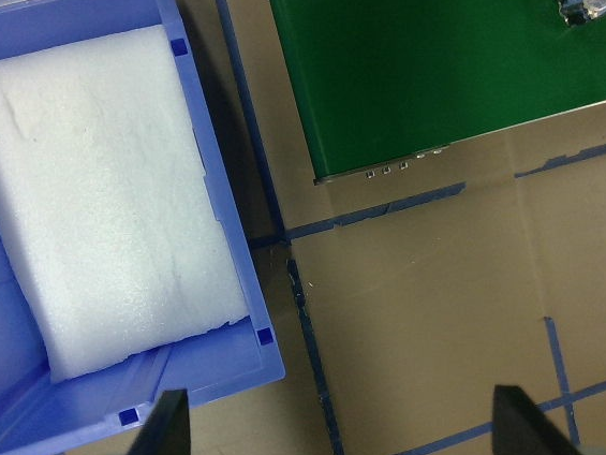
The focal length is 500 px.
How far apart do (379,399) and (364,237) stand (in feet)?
0.515

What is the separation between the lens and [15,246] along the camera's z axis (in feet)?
1.273

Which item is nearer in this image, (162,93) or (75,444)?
(75,444)

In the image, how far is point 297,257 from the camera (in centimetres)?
46.1

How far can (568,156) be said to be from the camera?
50.2 centimetres

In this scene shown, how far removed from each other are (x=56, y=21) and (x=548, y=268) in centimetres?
49.4

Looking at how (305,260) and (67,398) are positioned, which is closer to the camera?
(67,398)

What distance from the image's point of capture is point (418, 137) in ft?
1.308

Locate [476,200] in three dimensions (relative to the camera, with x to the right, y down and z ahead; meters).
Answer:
(0.170, -0.027, 0.488)

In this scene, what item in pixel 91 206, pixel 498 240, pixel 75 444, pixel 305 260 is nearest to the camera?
pixel 75 444

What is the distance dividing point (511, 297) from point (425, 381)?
120mm

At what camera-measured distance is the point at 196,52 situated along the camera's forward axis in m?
0.438

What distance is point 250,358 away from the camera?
341 millimetres

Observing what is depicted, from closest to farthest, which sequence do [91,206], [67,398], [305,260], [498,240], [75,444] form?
[75,444]
[67,398]
[91,206]
[305,260]
[498,240]

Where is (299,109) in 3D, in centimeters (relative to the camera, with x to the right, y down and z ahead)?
(-0.3, -9.3, 39.1)

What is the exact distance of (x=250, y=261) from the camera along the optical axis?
317 millimetres

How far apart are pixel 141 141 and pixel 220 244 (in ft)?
0.345

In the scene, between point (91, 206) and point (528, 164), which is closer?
point (91, 206)

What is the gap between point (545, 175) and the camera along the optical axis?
49.8cm

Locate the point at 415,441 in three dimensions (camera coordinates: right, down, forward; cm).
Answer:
(11.0, 20.9, 48.9)

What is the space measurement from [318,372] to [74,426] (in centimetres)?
22.3

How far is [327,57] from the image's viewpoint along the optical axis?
0.386 m

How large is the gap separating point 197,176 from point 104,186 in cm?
7.4
